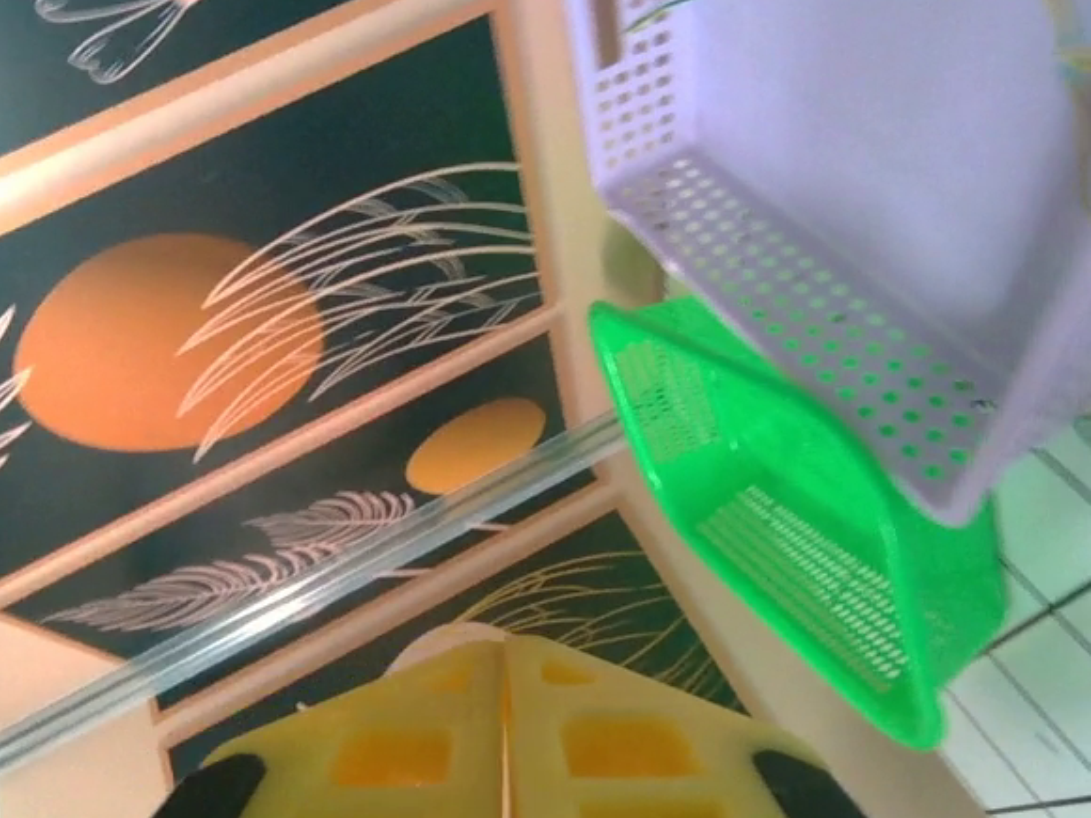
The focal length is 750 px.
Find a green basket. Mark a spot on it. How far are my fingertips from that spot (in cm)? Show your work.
Where the fingertips would meet: at (505, 675), depth ≈ 9.3 cm
Green basket: at (813, 580), depth ≈ 60.2 cm
Ahead = object depth − fingertip depth = 60.2 − 9.3 = 50.9 cm
Right of the fingertips ≈ 26.3 cm
Down from the fingertips ≈ 11.2 cm
Distance = √(ahead² + right² + down²) = √(50.9² + 26.3² + 11.2²) = 58.4 cm
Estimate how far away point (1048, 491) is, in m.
0.388
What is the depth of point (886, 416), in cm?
38.0
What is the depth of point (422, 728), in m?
0.071
